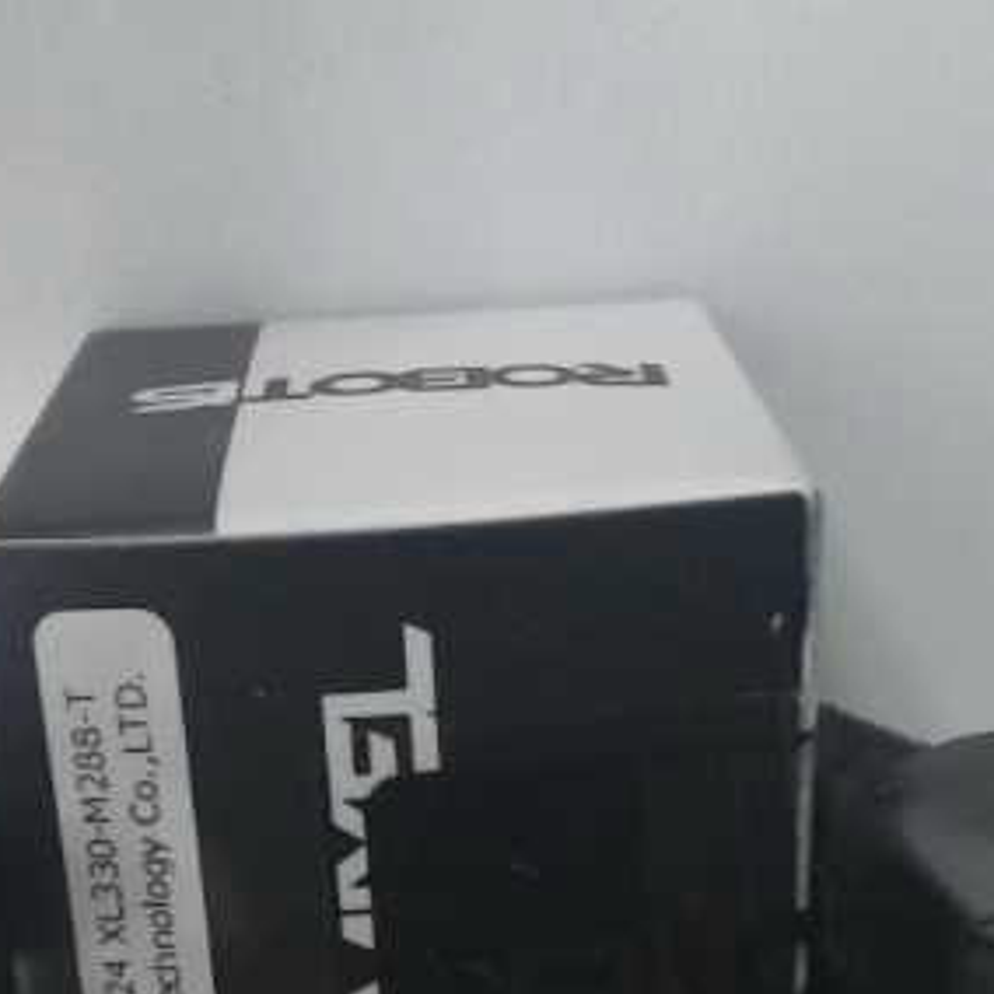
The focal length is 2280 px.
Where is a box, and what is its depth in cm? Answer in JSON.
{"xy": [393, 631], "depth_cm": 12.7}
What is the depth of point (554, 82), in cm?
16.8
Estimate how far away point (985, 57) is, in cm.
16.8
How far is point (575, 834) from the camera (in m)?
0.132
